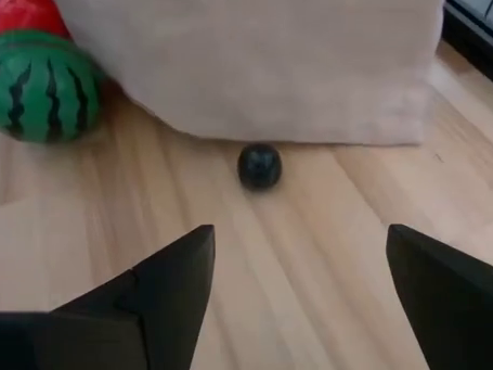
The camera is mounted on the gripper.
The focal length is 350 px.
The estimated depth of the red fruit from the camera is 20.4 cm.
A gripper closing on the small dark ball needs an opening of about 2.4 cm.
Along the camera's viewing axis, the striped green melon is 17.3 cm out.
